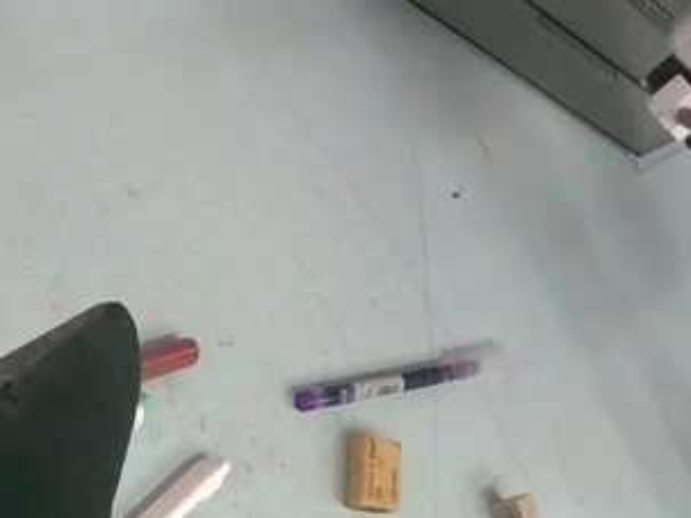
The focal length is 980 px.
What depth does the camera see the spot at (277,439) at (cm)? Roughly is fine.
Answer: 43
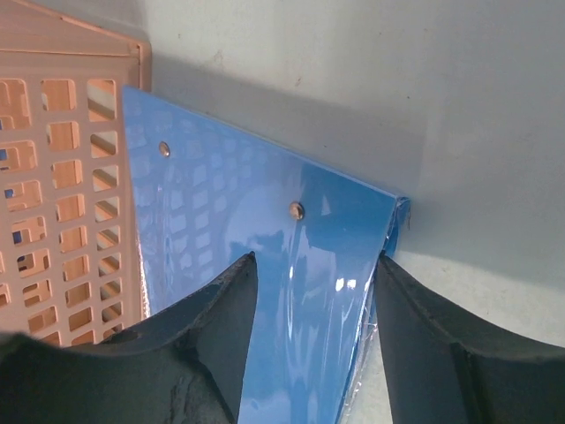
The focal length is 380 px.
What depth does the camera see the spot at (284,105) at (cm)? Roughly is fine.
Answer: 17
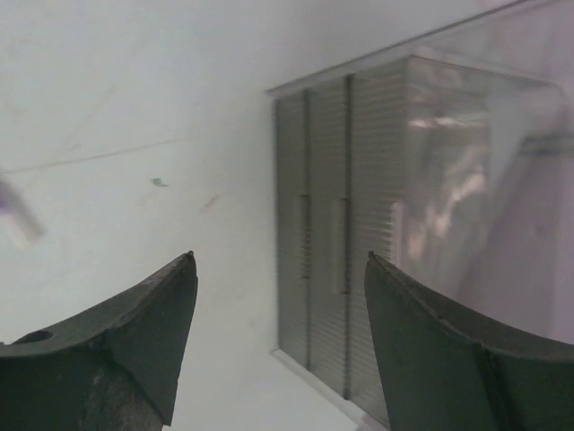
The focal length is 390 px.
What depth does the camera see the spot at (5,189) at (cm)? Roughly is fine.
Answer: 25
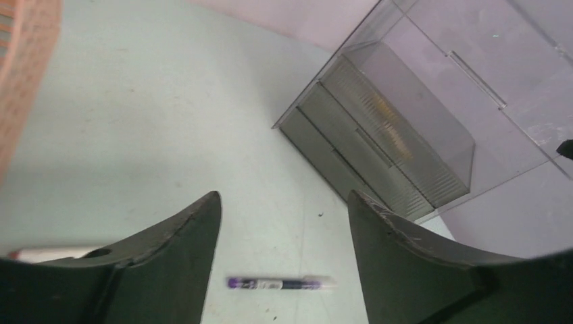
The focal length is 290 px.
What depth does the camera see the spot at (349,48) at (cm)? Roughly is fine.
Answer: 38
